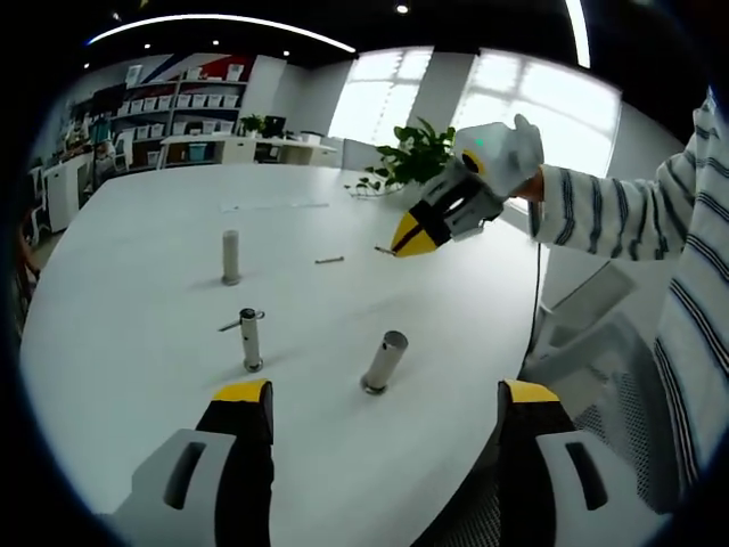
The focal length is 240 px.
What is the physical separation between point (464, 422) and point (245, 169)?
3.345 ft

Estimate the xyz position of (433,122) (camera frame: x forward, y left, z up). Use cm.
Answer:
(234.2, -62.0, 182.9)

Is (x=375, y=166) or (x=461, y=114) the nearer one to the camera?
(x=375, y=166)

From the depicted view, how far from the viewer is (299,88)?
4.012 metres

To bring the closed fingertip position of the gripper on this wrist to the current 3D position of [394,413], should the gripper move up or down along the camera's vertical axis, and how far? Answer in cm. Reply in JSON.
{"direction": "down", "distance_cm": 6.1}

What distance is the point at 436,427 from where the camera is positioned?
0.611 feet

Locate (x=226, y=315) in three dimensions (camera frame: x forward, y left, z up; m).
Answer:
(0.218, 0.165, -0.039)

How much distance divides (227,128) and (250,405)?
17.392ft

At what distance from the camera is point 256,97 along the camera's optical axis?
3415 mm

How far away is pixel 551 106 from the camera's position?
144.6cm

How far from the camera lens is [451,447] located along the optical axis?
170 mm

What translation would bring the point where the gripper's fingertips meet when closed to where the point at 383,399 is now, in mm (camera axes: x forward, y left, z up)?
(85, 1, -51)

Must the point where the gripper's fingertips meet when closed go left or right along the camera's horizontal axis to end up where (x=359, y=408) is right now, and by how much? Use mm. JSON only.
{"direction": "left", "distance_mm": 22}

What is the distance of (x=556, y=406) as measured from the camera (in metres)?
0.070

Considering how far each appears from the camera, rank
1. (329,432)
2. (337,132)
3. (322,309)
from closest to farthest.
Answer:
(329,432)
(322,309)
(337,132)

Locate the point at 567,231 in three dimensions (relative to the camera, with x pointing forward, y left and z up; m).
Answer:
(0.216, -0.220, 0.055)

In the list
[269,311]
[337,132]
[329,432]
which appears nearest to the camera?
[329,432]

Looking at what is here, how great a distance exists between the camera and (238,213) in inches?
16.73

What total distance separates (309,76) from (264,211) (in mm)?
5713

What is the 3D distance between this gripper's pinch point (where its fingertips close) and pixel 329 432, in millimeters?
86

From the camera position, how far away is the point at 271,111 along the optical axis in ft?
12.801

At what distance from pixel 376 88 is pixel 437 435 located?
4.082m

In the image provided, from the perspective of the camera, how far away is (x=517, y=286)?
55.4cm

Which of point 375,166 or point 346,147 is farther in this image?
point 375,166

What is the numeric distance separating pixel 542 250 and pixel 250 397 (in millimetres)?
1644

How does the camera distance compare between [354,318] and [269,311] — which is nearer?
[269,311]

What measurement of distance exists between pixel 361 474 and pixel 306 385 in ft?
0.295
